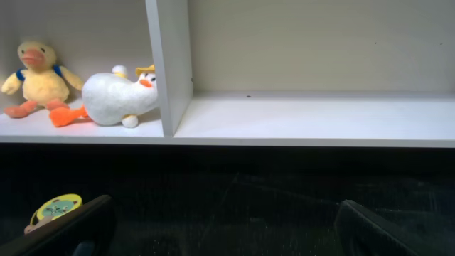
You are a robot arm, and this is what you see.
**Question:** How far to the side of the end effector does the white plush duck seen at <117, 99> lie?
a: 15.8 cm left
b: 15.8 cm right
**Answer:** a

**Question:** Give the straight-line distance between the yellow plush duck seen at <46, 91> and the tool tip.
a: 78.3 cm
b: 43.5 cm
**Answer:** b

**Question:** Along the approach direction, how far must the gripper still advance to reach the white plush duck seen at <117, 99>?
a: 23.4 cm
b: 12.6 cm
**Answer:** a

